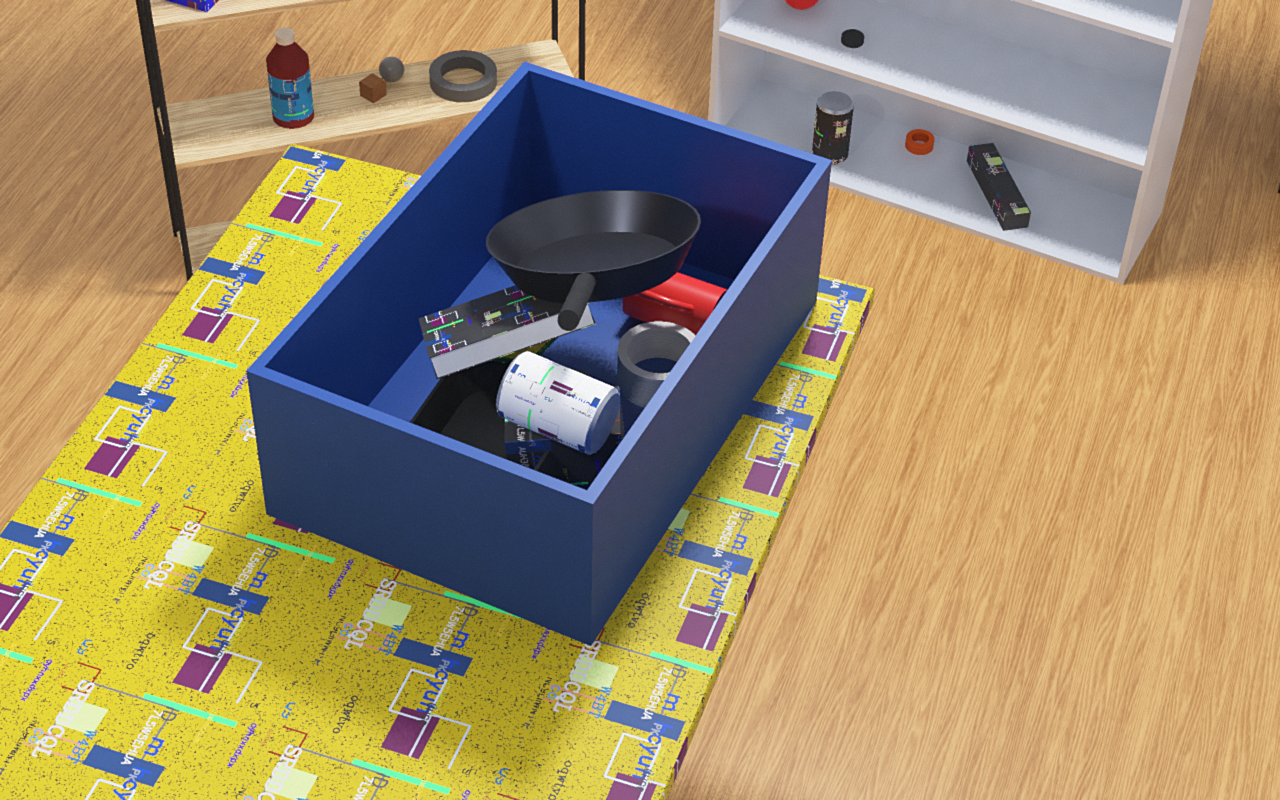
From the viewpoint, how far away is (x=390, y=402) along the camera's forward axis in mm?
2573

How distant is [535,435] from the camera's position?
2.341 meters

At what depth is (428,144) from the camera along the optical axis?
4.064 m

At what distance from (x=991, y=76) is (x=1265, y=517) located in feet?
2.943

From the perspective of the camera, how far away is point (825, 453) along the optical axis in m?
3.538

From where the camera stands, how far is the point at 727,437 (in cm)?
254.9

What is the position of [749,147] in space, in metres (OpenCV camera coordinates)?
(0.127, -0.292, 2.587)

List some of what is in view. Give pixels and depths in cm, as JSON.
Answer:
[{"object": "book", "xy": [491, 329], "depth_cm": 241.8}, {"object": "pan", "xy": [594, 246], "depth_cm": 254.5}]

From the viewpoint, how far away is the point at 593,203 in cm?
258.3

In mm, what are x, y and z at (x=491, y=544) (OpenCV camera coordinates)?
(-152, 148, 2295)

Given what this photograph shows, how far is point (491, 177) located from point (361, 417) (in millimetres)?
514

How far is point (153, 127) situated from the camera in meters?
4.080

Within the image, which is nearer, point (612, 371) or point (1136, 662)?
point (612, 371)

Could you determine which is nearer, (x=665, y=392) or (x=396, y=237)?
(x=665, y=392)

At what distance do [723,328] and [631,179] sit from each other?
0.386m

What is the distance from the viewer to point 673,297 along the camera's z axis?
2621mm

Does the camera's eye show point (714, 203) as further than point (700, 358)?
Yes

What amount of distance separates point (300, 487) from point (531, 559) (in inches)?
11.09
